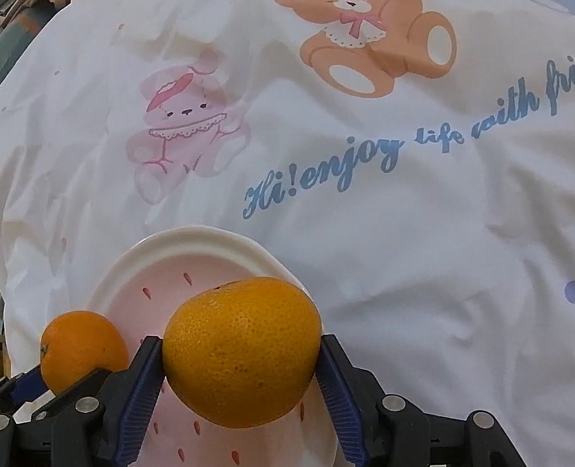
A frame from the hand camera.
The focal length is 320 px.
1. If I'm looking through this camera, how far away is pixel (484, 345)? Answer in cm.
About 11.3 cm from the camera.
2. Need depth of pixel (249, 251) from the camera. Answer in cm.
16.2 cm from the camera.
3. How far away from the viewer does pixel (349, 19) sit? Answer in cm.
Somewhere near 17.9 cm.
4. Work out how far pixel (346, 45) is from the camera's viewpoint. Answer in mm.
Maybe 177 mm.
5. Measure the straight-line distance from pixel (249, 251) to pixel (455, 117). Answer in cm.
13.3 cm or so.
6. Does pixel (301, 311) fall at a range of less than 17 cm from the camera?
Yes
